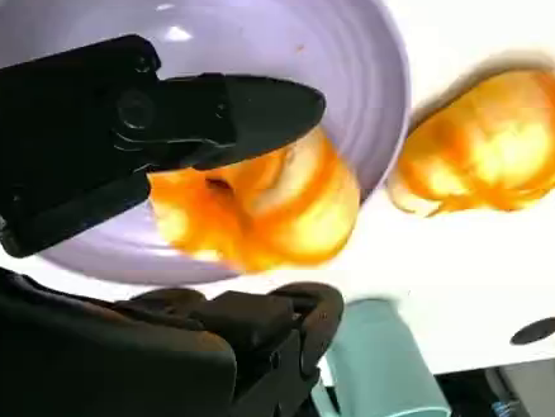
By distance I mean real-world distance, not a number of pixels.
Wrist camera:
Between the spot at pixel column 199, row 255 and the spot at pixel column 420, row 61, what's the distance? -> 145 millimetres
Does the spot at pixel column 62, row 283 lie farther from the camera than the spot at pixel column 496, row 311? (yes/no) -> No
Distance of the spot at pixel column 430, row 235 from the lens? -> 353 millimetres
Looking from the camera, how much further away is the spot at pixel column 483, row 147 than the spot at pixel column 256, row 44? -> 37 millimetres
